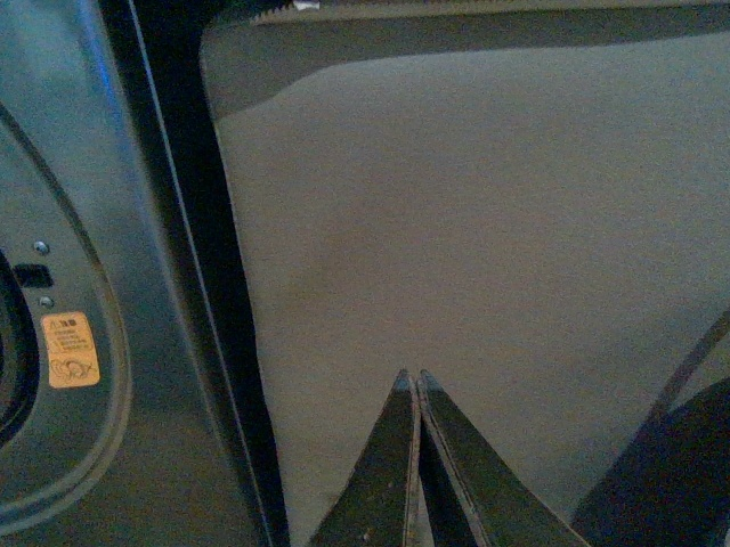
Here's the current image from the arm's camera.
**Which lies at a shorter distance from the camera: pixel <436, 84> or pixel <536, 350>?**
Pixel <436, 84>

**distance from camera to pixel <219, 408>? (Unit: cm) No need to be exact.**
Roughly 30 cm

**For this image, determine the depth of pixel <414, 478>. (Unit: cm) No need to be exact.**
Roughly 7 cm

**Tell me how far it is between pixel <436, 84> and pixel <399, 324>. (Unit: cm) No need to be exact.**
Roughly 14 cm

